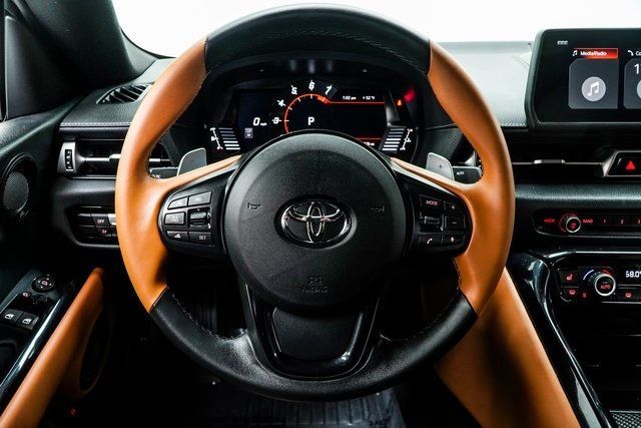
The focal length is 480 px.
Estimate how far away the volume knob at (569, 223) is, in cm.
56.6
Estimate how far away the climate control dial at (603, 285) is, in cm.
54.8
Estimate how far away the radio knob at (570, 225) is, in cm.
56.6
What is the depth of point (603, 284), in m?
0.541
